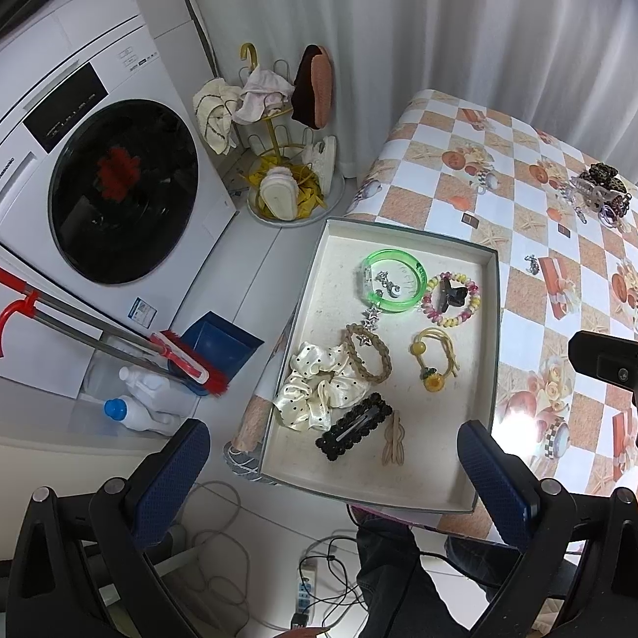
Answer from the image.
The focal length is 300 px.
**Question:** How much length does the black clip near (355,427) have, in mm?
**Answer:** Approximately 82 mm.

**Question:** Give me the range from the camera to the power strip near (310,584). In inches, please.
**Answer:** Approximately 26.2 in.

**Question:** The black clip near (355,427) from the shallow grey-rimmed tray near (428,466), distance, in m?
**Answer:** Approximately 0.088 m.

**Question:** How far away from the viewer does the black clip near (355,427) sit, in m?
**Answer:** Approximately 0.290 m.

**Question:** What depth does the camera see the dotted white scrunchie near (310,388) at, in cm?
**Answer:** Approximately 29.0 cm.

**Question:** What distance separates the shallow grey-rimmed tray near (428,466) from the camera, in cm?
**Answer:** Approximately 27.9 cm.

